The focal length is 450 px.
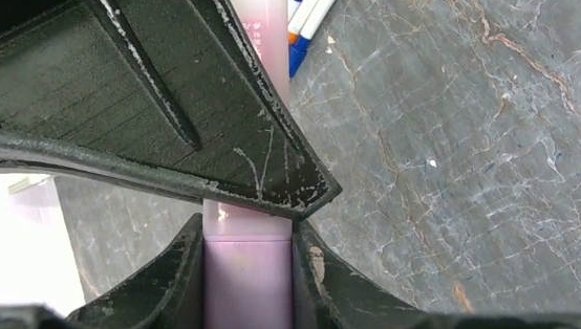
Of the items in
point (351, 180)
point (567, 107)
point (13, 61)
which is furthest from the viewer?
point (351, 180)

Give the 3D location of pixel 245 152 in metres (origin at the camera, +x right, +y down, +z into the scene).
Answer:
(-0.011, -0.003, 0.109)

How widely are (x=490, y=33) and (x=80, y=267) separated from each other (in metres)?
0.59

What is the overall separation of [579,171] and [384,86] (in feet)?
0.39

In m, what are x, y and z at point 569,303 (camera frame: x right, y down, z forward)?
(0.155, 0.077, 0.263)

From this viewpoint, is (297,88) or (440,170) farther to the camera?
(297,88)

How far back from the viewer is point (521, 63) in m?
0.26

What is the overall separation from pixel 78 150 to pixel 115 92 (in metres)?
0.02

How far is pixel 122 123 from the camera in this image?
0.330 ft

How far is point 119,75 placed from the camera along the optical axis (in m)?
0.10

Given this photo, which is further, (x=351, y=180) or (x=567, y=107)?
(x=351, y=180)

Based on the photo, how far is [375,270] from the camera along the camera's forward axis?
1.094 ft

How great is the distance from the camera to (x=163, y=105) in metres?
0.10

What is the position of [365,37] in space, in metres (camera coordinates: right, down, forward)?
(0.049, -0.085, 0.308)

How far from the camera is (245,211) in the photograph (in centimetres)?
11.6

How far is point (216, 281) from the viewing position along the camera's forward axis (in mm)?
112

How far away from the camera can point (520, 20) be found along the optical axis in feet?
0.83

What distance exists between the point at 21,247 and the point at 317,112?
0.50 m

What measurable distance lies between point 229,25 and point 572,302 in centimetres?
25.6

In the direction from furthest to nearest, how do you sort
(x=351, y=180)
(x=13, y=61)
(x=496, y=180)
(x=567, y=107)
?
(x=351, y=180) > (x=496, y=180) > (x=567, y=107) > (x=13, y=61)

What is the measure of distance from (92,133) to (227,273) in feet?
0.15

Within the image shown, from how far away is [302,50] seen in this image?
0.33m

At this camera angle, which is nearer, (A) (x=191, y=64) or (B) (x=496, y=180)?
(A) (x=191, y=64)
